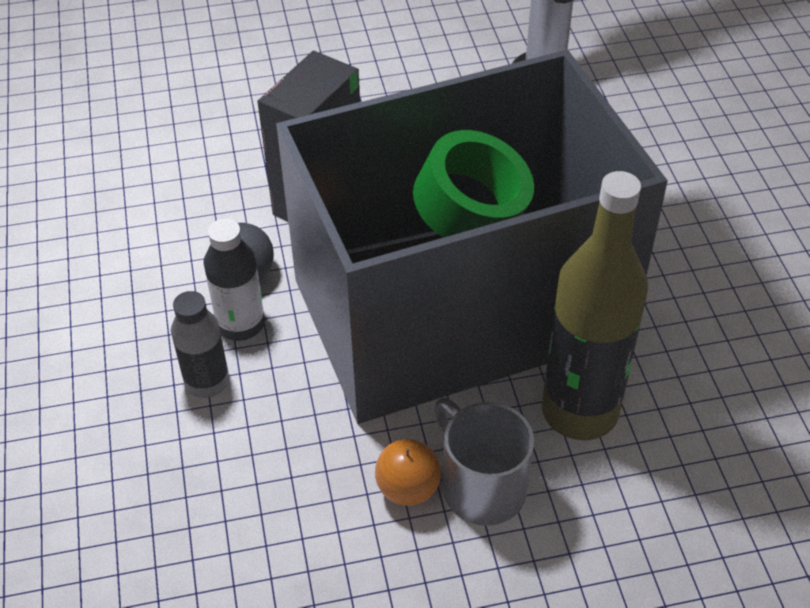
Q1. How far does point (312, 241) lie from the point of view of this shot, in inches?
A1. 42.5 inches

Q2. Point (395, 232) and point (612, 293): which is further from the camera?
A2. Point (395, 232)

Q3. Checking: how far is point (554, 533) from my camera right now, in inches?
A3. 41.5 inches

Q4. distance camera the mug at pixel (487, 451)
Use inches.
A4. 43.4 inches

